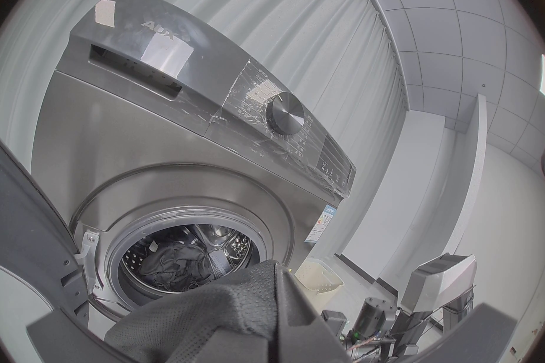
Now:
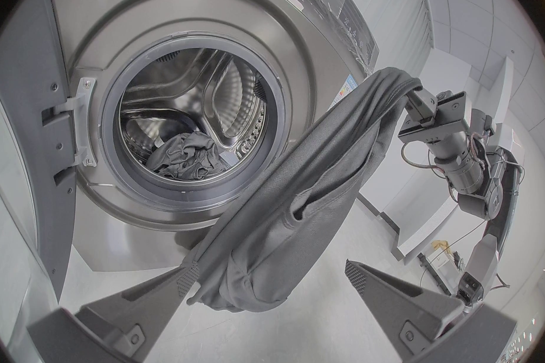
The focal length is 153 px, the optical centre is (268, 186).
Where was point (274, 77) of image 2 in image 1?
[255, 232]
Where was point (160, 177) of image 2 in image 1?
[154, 290]
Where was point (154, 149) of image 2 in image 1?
[149, 252]
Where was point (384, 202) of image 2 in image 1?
[379, 268]
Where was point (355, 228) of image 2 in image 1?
[349, 303]
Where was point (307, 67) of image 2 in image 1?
[286, 214]
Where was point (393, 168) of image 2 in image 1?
[383, 234]
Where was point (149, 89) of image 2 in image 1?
hidden
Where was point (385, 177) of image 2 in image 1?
[376, 244]
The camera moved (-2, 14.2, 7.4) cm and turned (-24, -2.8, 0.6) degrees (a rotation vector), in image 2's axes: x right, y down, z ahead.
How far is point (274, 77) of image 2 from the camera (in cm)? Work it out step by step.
Match in image 1: (255, 232)
Lens distortion: too large to triangulate
Estimated depth ≈ 21.7 cm
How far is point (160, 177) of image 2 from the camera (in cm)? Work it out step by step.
Match in image 1: (154, 290)
Lens distortion: too large to triangulate
Estimated depth ≈ 30.5 cm
